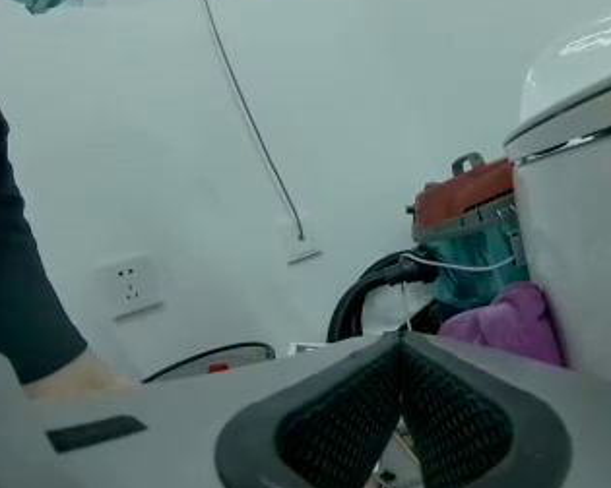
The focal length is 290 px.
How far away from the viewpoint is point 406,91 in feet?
3.082

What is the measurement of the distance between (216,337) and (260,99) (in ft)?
1.730

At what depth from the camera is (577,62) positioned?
0.982ft

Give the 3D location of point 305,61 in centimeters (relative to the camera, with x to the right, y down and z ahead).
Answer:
(-2.5, -51.3, 74.6)

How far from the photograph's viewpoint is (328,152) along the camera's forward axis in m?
0.753

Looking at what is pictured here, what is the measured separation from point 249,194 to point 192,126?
7.25 inches

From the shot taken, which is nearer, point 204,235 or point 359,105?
point 204,235

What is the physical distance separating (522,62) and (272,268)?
886mm

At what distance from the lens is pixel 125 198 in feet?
1.707

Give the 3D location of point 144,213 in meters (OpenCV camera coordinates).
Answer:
(-0.294, -0.045, 0.536)

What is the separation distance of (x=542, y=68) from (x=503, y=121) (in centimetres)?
39.1

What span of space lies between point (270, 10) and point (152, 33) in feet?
1.142

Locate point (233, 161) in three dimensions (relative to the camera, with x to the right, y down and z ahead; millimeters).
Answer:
(-159, -171, 632)

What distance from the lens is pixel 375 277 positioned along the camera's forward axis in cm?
66.2

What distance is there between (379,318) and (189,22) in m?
0.869

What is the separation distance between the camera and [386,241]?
813 millimetres

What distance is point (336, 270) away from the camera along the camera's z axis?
28.43 inches

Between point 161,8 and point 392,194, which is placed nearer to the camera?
point 161,8

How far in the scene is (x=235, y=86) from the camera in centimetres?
64.3

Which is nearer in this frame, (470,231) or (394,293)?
(470,231)

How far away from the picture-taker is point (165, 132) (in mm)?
568
